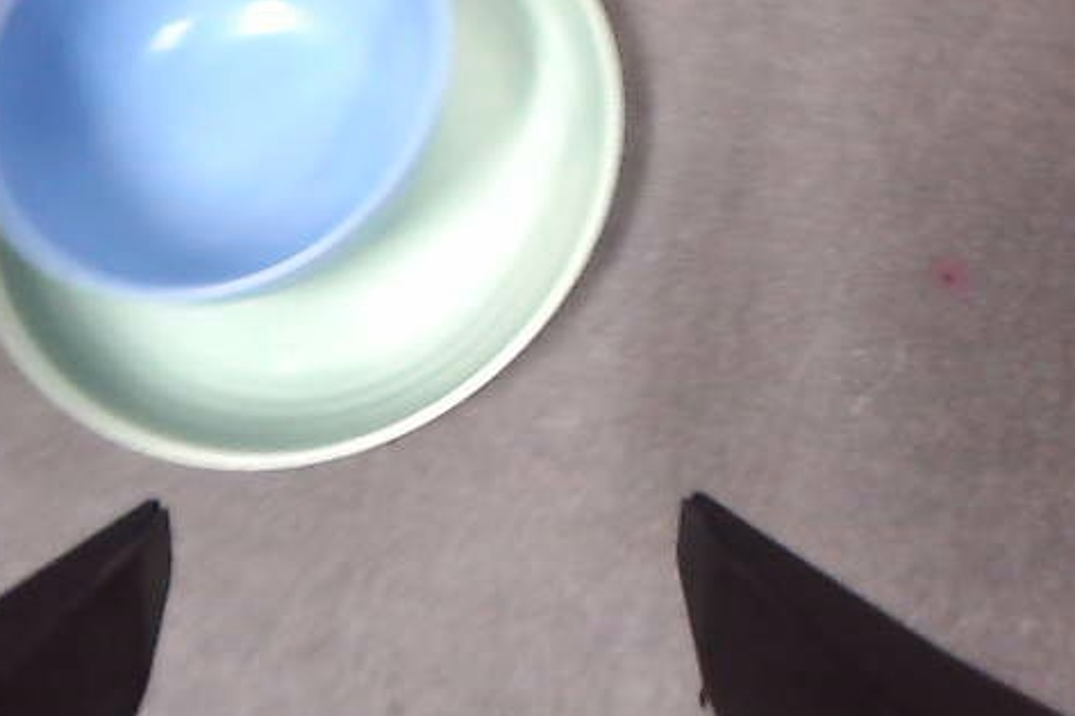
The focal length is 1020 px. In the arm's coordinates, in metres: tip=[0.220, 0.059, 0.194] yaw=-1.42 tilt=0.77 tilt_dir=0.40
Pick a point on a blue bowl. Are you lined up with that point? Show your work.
Blue bowl: pixel (205, 71)
Going straight down, the gripper lands at: (563, 615)
Offset right in the image ≈ -0.112 m
Offset up in the image ≈ 0.177 m
Image right, in the arm's axes = (cos(yaw), sin(yaw)) = (cos(-1.42), sin(-1.42)) = (0.150, -0.989)
Image up, in the arm's axes = (-sin(yaw), cos(yaw)) = (0.989, 0.150)
Move = offset right × image right + offset up × image up = -0.112 × (0.150, -0.989) + 0.177 × (0.989, 0.150) = (0.158, 0.137) m
New position = tip + move = (0.220, 0.059) + (0.158, 0.137) = (0.378, 0.196) m
Length of the move = √(0.158² + 0.137²) = 0.209 m
Lined up (within 0.02 m)? 0.209 ≥ 0.02, so no
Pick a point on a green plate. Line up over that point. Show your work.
Green plate: pixel (317, 369)
Going straight down, the gripper lands at: (563, 615)
Offset right in the image ≈ -0.070 m
Offset up in the image ≈ 0.071 m
Image right, in the arm's axes = (cos(yaw), sin(yaw)) = (cos(-1.42), sin(-1.42)) = (0.150, -0.989)
Image up, in the arm's axes = (-sin(yaw), cos(yaw)) = (0.989, 0.150)
Move = offset right × image right + offset up × image up = -0.070 × (0.150, -0.989) + 0.071 × (0.989, 0.150) = (0.060, 0.080) m
New position = tip + move = (0.220, 0.059) + (0.060, 0.080) = (0.280, 0.139) m
Length of the move = √(0.060² + 0.080²) = 0.100 m
Already lined up (within 0.02 m)? 0.100 ≥ 0.02, so no
